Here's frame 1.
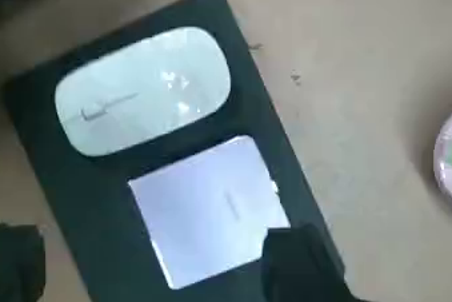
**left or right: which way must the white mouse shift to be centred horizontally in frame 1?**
right

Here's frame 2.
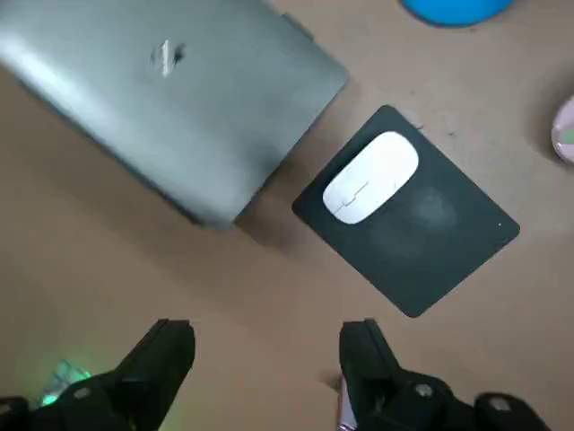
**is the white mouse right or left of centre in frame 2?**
right

